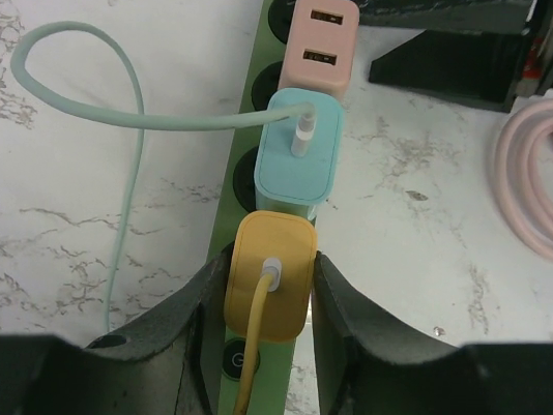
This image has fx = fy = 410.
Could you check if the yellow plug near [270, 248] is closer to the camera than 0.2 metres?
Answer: Yes
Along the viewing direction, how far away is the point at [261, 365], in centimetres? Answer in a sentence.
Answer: The depth of the point at [261, 365] is 16 centimetres.
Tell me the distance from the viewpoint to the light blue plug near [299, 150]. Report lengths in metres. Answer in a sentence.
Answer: Along the camera's viewing axis, the light blue plug near [299, 150] is 0.14 metres out.
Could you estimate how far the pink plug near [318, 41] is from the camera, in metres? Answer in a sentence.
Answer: The pink plug near [318, 41] is at a depth of 0.15 metres.
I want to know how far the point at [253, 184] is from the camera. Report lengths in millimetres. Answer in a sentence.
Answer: The range from the camera to the point at [253, 184] is 177 millimetres.
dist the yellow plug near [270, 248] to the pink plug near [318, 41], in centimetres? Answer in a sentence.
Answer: The segment joining the yellow plug near [270, 248] and the pink plug near [318, 41] has a length of 8 centimetres.
